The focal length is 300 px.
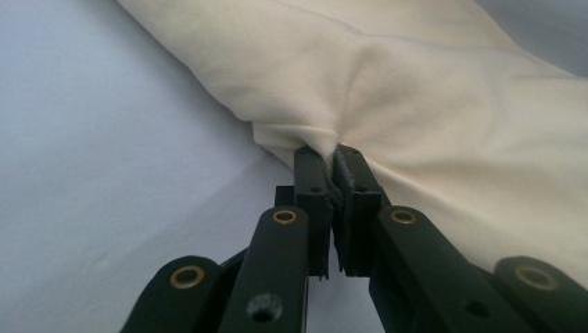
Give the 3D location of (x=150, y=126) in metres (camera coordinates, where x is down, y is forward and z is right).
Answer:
(-0.017, 0.132, -0.063)

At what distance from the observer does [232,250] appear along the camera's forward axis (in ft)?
0.383

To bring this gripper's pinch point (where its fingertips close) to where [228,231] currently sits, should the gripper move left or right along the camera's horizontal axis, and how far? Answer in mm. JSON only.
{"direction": "left", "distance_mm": 36}

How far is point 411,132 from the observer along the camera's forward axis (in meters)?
0.135

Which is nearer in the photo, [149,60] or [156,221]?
[156,221]

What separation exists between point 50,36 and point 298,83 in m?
0.124

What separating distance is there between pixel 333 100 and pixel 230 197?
5.8 centimetres

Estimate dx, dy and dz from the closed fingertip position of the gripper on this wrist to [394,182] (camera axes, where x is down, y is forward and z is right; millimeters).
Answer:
(5, 11, 31)

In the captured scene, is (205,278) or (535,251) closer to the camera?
(205,278)

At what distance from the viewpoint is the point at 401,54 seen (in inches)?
5.55

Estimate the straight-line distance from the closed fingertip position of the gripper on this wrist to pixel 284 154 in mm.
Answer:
17

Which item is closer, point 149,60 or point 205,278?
point 205,278

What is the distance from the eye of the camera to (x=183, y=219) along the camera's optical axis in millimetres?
118

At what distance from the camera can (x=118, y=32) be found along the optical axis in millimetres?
151

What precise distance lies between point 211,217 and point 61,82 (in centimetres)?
9.1

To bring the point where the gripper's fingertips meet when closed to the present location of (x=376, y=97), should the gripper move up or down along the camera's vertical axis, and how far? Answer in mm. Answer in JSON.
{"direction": "up", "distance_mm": 32}

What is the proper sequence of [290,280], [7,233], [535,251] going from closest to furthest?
[290,280], [7,233], [535,251]

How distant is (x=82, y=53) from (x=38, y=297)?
0.351 ft

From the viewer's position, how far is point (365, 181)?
0.277ft

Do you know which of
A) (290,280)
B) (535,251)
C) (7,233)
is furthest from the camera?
(535,251)

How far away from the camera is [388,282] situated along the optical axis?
0.069 m

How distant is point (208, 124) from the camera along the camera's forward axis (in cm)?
14.0

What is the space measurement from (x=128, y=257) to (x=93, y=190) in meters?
0.030

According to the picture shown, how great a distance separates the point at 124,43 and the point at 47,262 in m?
0.105

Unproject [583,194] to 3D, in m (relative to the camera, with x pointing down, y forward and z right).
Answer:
(0.014, 0.147, 0.142)

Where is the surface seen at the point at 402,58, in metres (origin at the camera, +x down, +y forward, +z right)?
(-0.050, 0.140, 0.051)

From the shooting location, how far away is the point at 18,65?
131mm
